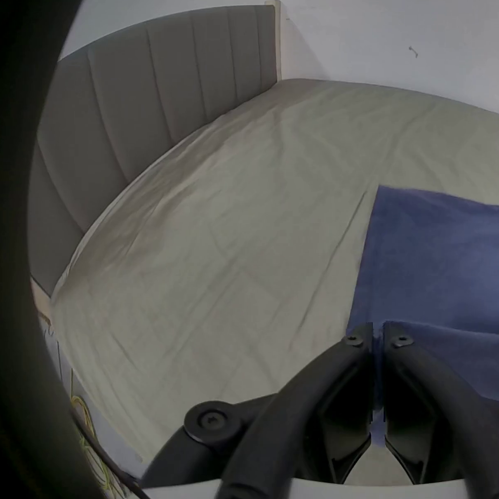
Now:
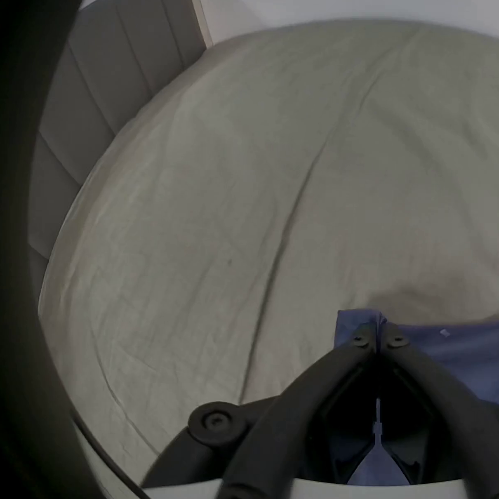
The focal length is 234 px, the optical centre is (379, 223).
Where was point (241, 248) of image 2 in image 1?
[347, 190]
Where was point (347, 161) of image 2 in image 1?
[396, 169]
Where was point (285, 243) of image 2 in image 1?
[369, 191]
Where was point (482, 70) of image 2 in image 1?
[473, 136]
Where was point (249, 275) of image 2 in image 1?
[352, 199]
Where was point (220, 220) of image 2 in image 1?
[334, 179]
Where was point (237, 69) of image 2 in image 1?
[320, 107]
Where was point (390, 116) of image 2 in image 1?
[416, 154]
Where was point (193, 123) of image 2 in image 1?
[300, 133]
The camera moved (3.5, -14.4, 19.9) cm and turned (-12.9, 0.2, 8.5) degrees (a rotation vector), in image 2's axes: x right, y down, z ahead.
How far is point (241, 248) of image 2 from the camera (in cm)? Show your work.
Same point in image 1: (347, 190)
Lens distortion: too large to triangulate
Depth by eye ≈ 15.0 cm
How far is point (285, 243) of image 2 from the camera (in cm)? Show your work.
Same point in image 1: (369, 191)
Lens distortion: small
Corrected for the turn = (369, 191) rotated by (12.9, -0.2, -8.5) degrees = (359, 137)
Parallax in y = 137 − 243 = -106 px
Pixels from centre = 137 − 223 = -86 px
Depth = (focal length × move down − pixels from centre × move ahead) ÷ parallax = (234 × (-14.4) − (-86) × 19.9) ÷ (-106) = (-3369.6 − (-1711.4)) ÷ (-106) = -1658.2 ÷ (-106) = 15.6 cm
